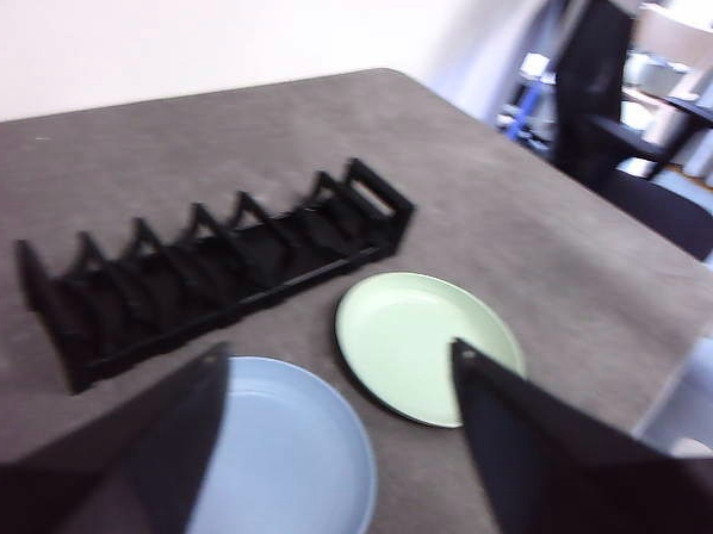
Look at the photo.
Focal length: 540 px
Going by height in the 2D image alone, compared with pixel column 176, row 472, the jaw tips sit higher.
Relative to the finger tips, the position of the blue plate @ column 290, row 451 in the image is lower.
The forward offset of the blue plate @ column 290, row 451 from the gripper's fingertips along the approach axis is 25.4 cm.
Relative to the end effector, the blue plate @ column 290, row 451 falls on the left.
